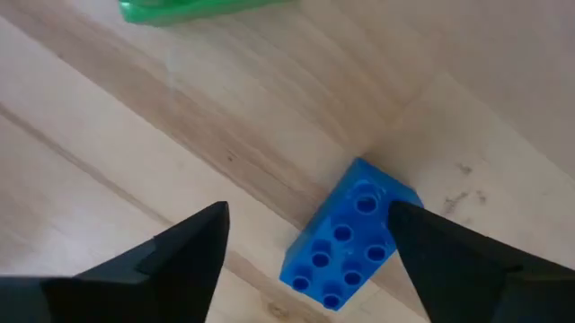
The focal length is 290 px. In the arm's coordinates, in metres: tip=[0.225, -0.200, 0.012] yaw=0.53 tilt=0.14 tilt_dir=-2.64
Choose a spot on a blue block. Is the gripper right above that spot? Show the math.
Blue block: pixel (344, 245)
Spot straight below the gripper: (319, 190)
Offset right in the picture ≈ 0.012 m
Offset up in the picture ≈ -0.014 m
Picture right, in the arm's axes = (cos(yaw), sin(yaw)) = (cos(0.53), sin(0.53)) = (0.863, 0.506)
Picture up, in the arm's axes = (-sin(yaw), cos(yaw)) = (-0.506, 0.863)
Move = offset right × picture right + offset up × picture up = 0.012 × (0.863, 0.506) + (-0.014) × (-0.506, 0.863) = (0.017, -0.006) m
Goal = tip + move = (0.225, -0.200) + (0.017, -0.006) = (0.242, -0.206) m
Distance to move = √(0.017² + (-0.006)²) = 0.018 m
Lined up (within 0.02 m)? 0.018 < 0.02, so yes
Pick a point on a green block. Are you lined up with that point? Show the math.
Green block: pixel (148, 13)
Spot straight below the gripper: (319, 190)
Offset right in the picture ≈ -0.060 m
Offset up in the picture ≈ 0.071 m
Picture right, in the arm's axes = (cos(yaw), sin(yaw)) = (cos(0.53), sin(0.53)) = (0.863, 0.506)
Picture up, in the arm's axes = (-sin(yaw), cos(yaw)) = (-0.506, 0.863)
Move = offset right × picture right + offset up × picture up = -0.060 × (0.863, 0.506) + 0.071 × (-0.506, 0.863) = (-0.088, 0.031) m
Goal = tip + move = (0.225, -0.200) + (-0.088, 0.031) = (0.137, -0.169) m
Distance to move = √((-0.088)² + 0.031²) = 0.093 m
Lined up (within 0.02 m)? 0.093 ≥ 0.02, so no
